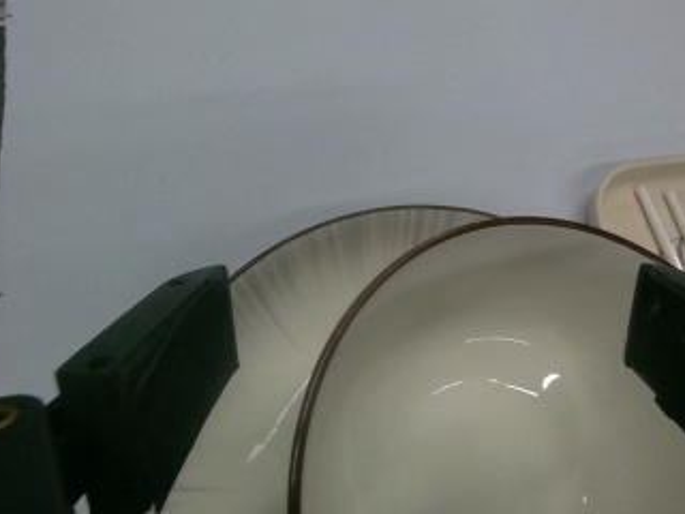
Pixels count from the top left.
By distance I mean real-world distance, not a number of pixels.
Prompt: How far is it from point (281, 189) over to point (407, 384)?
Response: approx. 9.1 cm

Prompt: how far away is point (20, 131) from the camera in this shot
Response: approx. 18.6 cm

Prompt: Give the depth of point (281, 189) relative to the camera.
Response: approx. 18.9 cm

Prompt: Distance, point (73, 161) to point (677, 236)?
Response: approx. 25.9 cm

